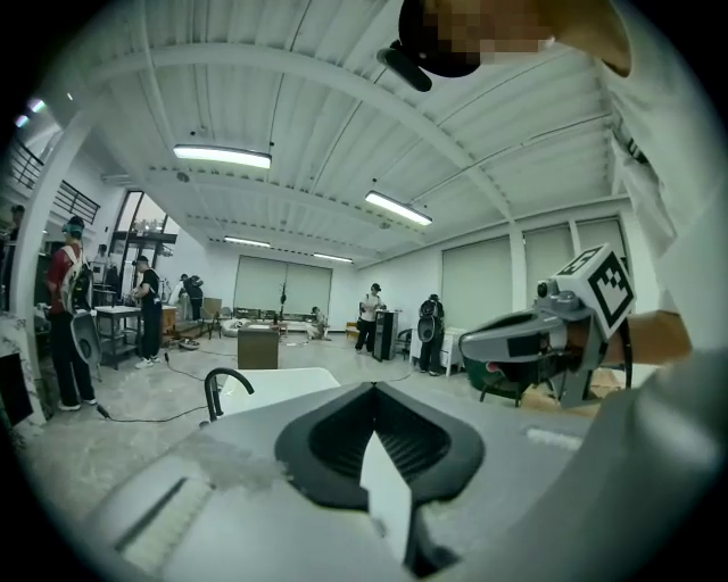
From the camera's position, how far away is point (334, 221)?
335.1 cm

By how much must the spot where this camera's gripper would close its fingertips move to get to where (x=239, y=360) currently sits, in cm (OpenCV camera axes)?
(-143.2, 69.2, 147.8)

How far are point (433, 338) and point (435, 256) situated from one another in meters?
1.87

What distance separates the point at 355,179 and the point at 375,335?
9.237 ft

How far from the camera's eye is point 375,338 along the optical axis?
345.0 centimetres

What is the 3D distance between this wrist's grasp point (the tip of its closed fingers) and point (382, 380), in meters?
2.70

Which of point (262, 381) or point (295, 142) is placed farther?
point (295, 142)

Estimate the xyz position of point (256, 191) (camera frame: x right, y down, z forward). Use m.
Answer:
(-1.635, -1.523, 2.059)

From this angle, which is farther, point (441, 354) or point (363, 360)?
point (363, 360)

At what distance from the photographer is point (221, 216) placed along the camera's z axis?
2.96m

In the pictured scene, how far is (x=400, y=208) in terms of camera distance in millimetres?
2199

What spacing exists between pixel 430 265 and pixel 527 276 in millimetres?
1986

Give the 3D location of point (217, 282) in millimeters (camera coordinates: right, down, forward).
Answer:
(-4493, -356, 4213)

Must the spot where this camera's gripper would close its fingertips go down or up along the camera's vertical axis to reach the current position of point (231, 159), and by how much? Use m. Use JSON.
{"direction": "up", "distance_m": 1.482}

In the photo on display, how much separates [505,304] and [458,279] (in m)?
1.03

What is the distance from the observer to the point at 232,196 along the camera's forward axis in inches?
91.62

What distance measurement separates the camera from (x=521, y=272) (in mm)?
2075

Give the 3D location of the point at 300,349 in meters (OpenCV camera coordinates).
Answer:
(-1.514, 1.268, 3.683)

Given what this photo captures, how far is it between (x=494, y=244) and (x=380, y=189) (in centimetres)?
222.2

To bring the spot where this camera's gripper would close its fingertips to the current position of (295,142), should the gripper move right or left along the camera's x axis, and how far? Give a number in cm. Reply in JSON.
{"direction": "left", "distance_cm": 80.8}

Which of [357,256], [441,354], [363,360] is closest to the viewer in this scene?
[441,354]

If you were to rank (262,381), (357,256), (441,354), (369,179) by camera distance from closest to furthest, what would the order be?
1. (262,381)
2. (369,179)
3. (441,354)
4. (357,256)

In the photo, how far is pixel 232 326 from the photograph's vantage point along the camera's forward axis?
4.02m

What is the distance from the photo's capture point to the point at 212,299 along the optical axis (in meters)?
4.17

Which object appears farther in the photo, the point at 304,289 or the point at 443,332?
the point at 304,289

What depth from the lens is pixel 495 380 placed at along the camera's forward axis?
4.664 feet

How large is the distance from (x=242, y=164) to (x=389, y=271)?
4.10 metres
